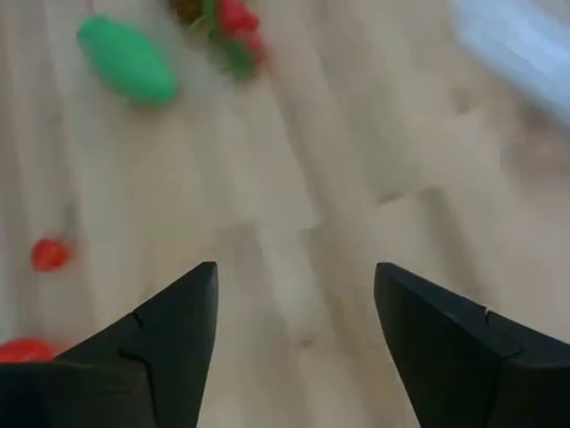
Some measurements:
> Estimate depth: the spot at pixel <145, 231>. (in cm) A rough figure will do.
28 centimetres
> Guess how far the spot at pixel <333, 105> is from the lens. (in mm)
284 millimetres
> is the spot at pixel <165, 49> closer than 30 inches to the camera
yes
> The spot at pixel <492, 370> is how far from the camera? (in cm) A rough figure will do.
6 centimetres
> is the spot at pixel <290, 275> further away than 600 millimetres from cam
no
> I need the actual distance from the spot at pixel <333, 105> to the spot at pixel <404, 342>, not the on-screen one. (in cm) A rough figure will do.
22 centimetres
